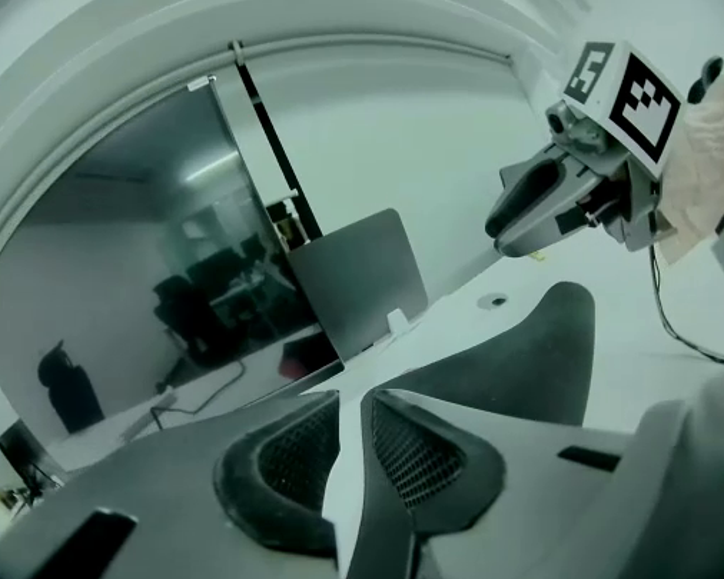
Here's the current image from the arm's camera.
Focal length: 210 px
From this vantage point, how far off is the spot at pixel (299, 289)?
220 mm.
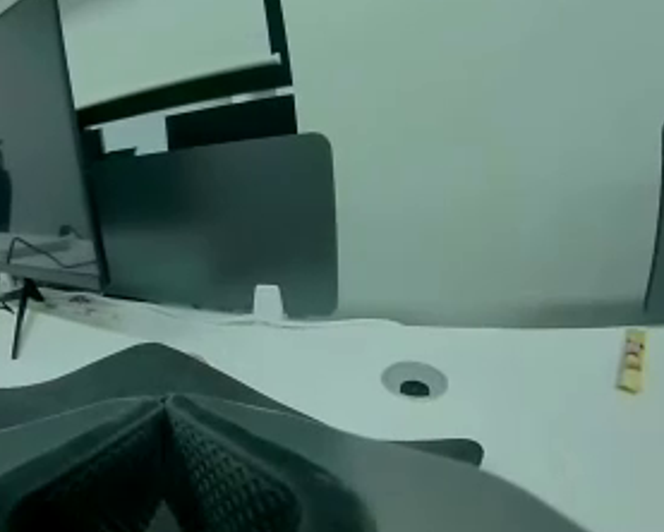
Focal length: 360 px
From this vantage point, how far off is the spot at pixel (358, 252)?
756 mm.
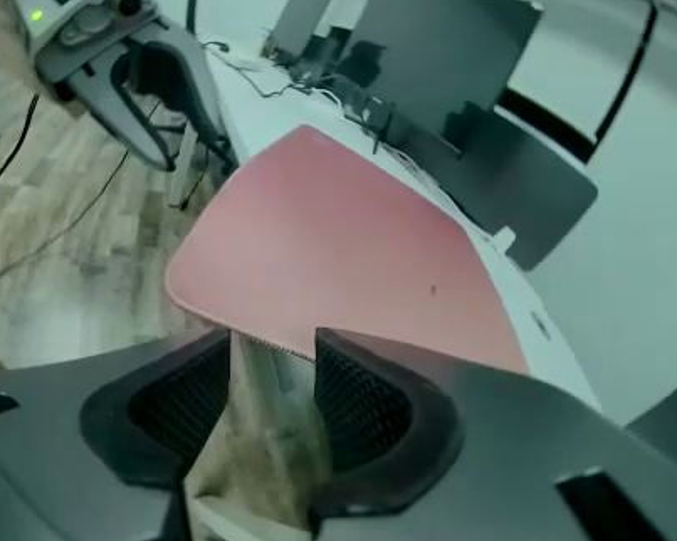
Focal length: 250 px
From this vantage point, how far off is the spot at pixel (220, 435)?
683 mm.
